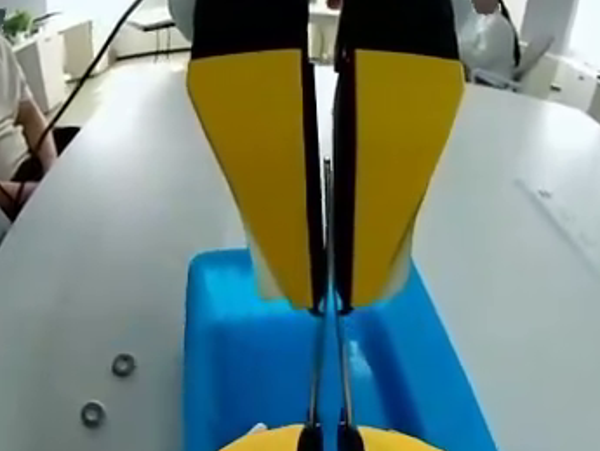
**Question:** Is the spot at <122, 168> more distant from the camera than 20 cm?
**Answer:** yep

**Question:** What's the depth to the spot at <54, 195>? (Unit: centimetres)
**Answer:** approx. 33.2 cm

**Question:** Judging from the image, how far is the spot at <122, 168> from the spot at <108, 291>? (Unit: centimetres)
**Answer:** approx. 18.7 cm

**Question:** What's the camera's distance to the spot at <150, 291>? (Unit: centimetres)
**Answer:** approx. 23.9 cm

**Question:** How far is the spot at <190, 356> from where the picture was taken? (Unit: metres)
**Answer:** approx. 0.148 m

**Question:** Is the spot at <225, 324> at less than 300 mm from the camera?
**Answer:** yep

